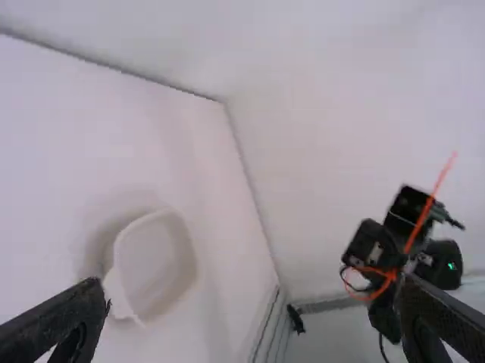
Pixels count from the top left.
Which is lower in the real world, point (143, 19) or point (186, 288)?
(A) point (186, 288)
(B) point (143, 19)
A
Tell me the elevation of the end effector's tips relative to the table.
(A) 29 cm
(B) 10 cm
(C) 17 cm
A
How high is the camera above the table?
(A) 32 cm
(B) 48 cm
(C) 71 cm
A
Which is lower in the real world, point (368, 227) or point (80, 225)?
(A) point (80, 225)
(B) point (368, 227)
A
